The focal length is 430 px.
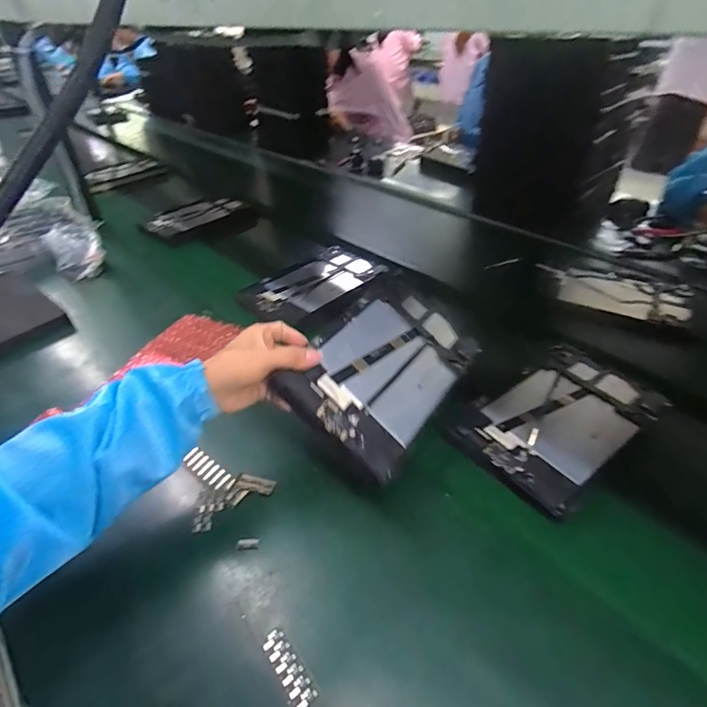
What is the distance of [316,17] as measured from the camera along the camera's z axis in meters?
0.298

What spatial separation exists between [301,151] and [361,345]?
1339 mm

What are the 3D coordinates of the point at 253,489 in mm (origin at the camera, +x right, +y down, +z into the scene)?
(-107, 147, 472)

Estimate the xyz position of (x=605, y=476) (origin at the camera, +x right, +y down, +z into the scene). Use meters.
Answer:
(0.263, 0.128, 0.453)

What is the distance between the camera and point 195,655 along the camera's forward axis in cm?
37.0

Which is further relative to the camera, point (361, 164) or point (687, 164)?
point (361, 164)

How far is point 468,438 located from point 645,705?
24.6 cm

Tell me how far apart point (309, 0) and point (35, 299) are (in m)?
0.706

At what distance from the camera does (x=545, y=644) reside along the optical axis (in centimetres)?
37.1

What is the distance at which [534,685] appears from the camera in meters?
0.353

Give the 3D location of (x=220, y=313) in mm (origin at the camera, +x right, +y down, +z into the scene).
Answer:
(-221, -67, 715)

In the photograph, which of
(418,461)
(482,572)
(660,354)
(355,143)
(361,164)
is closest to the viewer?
(482,572)

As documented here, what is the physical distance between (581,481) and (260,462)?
0.345m

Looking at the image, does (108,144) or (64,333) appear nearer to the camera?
(64,333)

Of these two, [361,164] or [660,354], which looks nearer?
[660,354]

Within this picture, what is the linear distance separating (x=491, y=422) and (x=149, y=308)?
23.92 inches

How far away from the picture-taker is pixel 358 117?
163.9 cm

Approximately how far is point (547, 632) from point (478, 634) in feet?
0.189

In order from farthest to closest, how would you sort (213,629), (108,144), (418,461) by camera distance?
(108,144) → (418,461) → (213,629)

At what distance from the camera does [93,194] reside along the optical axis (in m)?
1.223

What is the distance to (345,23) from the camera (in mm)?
282

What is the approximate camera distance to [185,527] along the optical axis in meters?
0.448

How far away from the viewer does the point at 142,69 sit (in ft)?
6.264
